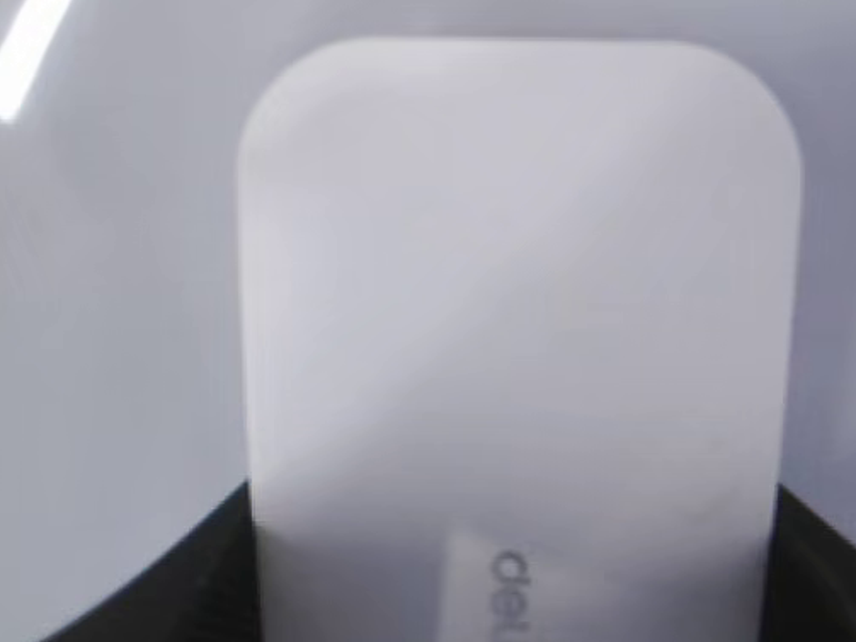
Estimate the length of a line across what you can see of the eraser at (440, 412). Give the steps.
Real size ~ 6.1 cm
Edges: (247, 412), (783, 412)
Size in pixels = 783 - 247 = 536 px
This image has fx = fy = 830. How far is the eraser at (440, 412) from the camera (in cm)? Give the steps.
Depth = focal length * real size / size in pixels = 830 * 6.1 / 536 = 9.4 cm
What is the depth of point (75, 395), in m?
0.139
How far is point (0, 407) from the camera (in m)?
0.141
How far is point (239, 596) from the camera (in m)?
0.094
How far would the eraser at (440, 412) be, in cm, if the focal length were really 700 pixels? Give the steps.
Depth = focal length * real size / size in pixels = 700 * 6.1 / 536 = 8.0 cm
